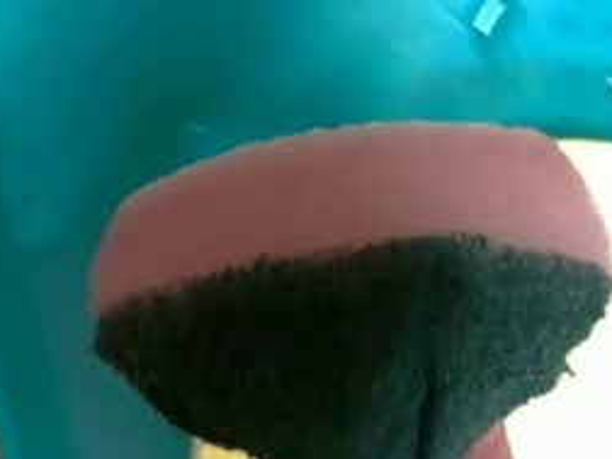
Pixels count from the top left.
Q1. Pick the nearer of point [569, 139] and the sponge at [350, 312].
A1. The sponge at [350, 312]

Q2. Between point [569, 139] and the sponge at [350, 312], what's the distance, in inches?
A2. 5.5 inches

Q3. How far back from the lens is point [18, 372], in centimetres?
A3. 21.8 centimetres

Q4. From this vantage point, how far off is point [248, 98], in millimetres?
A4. 205 millimetres

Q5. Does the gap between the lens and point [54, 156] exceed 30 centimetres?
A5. No

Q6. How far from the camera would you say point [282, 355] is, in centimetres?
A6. 8.9 centimetres

